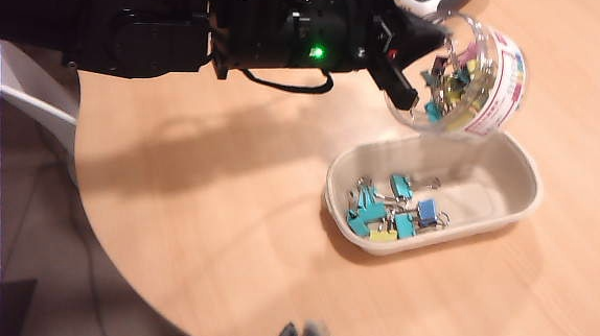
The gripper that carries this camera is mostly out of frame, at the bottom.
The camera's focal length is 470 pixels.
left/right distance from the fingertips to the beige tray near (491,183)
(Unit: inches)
Right 6 in.

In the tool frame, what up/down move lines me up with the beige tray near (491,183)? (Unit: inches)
Down 8 in.

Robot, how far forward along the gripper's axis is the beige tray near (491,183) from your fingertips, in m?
About 0.33 m.

